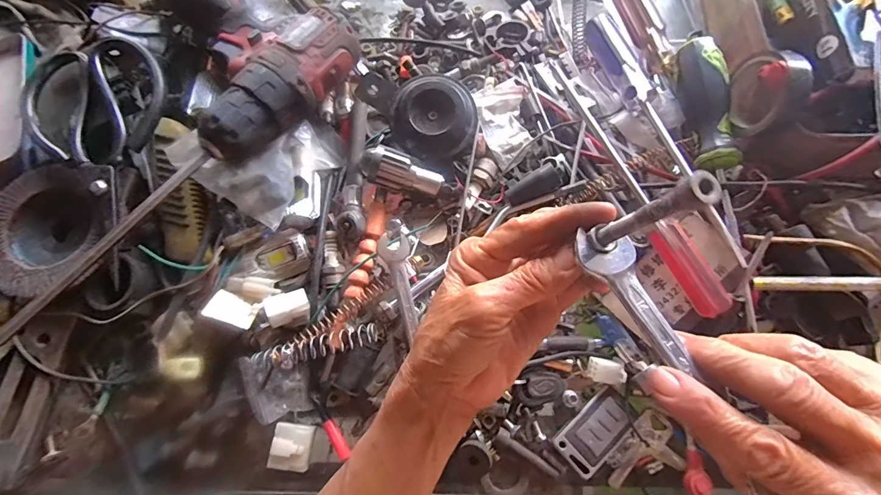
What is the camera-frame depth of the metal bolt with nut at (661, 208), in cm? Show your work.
Edges: (589, 237), (718, 182)
Real size parallel to the image plane ≈ 5.8 cm
Apparent size = √((718 − 589)² + (237 − 182)²) = 140 px
Focal length ≈ 410 px
Distance from the camera = focal length × real size / apparent size = 410 × 5.8 / 140 = 17.0 cm
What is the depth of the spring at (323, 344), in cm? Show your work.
Edges: (255, 364), (378, 328)
Real size parallel to the image plane ≈ 9.0 cm
Apparent size = √((378 − 255)² + (364 − 328)²) = 128 px
Distance from the camera = focal length × real size / apparent size = 410 × 9.0 / 128 = 28.8 cm
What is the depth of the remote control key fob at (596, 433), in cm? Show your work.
Edges: (621, 397), (563, 457)
Real size parallel to the image plane ≈ 5.6 cm
Apparent size = √((621 − 563)² + (457 − 397)²) = 83 px
Distance from the camera = focal length × real size / apparent size = 410 × 5.6 / 83 = 27.7 cm
